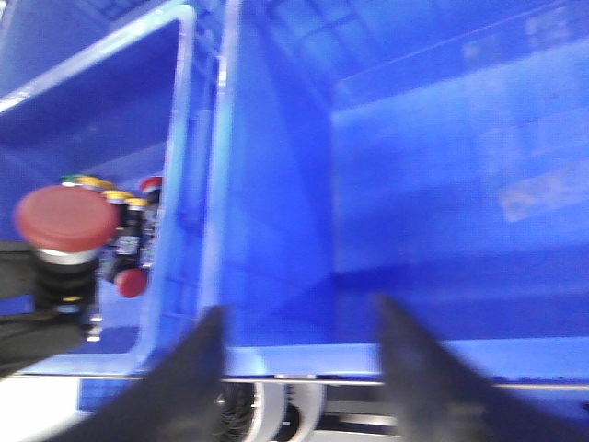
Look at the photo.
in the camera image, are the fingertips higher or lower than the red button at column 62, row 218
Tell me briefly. In the camera image, the fingertips appear lower than the red button at column 62, row 218.
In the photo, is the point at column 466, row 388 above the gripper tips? No.
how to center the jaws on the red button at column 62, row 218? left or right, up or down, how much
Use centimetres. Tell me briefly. Shift 9.6 cm left and 0.3 cm up.
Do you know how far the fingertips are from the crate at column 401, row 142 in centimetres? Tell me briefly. I estimate 35.2 cm.
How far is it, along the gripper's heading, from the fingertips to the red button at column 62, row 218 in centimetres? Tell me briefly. About 7.3 cm along the axis.
